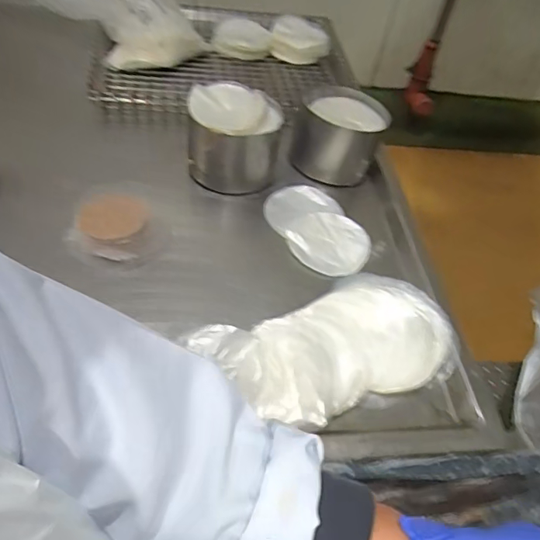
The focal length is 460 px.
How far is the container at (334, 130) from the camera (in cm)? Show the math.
Opposite edges: (358, 90), (313, 180)
True span: about 17.4 cm
Apparent span = sqrt((358 - 313)^2 + (180 - 90)^2) = 101 px
Distance from the camera = focal length * true span / apparent span = 460 * 17.4 / 101 = 79.2 cm
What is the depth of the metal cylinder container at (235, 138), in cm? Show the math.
Opposite edges: (234, 82), (234, 195)
True span: about 17.7 cm
Apparent span = 195 - 82 = 113 px
Distance from the camera = focal length * true span / apparent span = 460 * 17.7 / 113 = 72.1 cm
